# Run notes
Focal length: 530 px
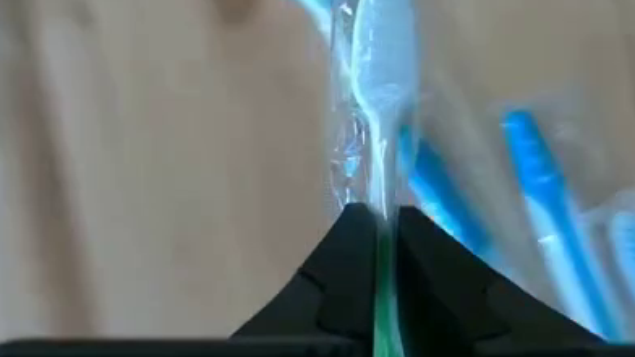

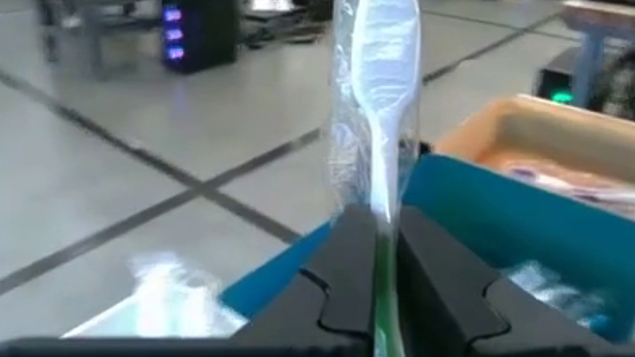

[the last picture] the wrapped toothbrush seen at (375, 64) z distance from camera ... 10.6 cm
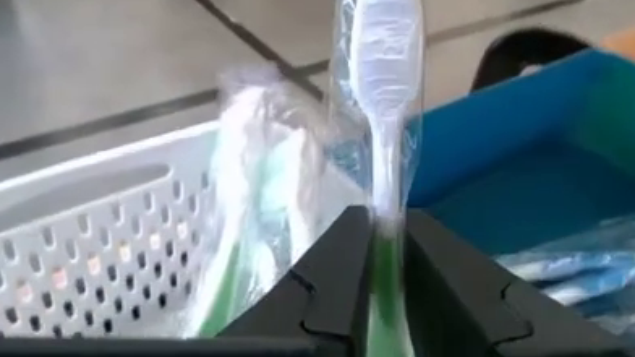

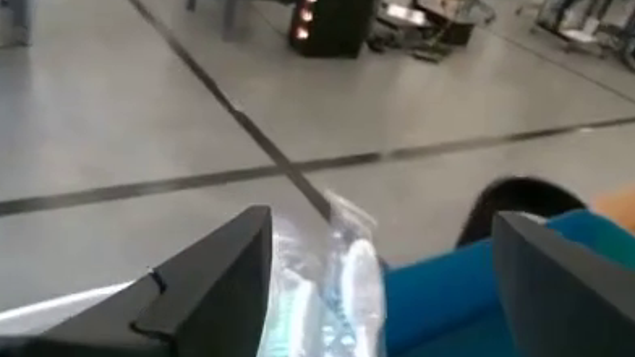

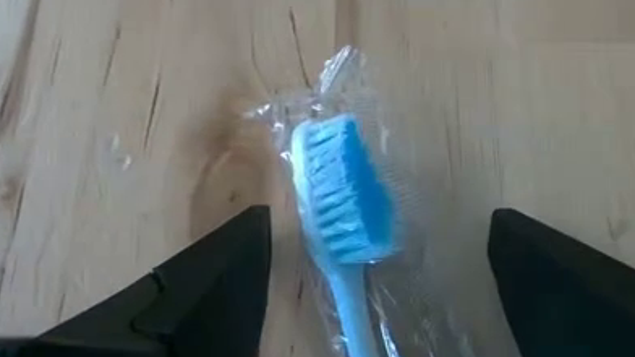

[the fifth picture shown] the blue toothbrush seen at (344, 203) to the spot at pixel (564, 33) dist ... 7.0 cm
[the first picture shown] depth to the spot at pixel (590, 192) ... 15.1 cm
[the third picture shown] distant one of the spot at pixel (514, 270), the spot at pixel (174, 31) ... The spot at pixel (174, 31)
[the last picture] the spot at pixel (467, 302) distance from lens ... 10.6 cm
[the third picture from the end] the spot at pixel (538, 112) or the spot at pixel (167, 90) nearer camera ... The spot at pixel (538, 112)
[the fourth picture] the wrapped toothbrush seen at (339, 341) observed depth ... 16.6 cm
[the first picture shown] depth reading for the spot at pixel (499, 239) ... 15.5 cm
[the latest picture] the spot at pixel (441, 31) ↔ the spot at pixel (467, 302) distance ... 6.2 cm
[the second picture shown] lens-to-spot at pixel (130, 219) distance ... 195.9 cm
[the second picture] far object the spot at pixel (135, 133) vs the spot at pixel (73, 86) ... The spot at pixel (73, 86)
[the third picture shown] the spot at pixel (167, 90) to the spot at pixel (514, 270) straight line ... 181.1 cm
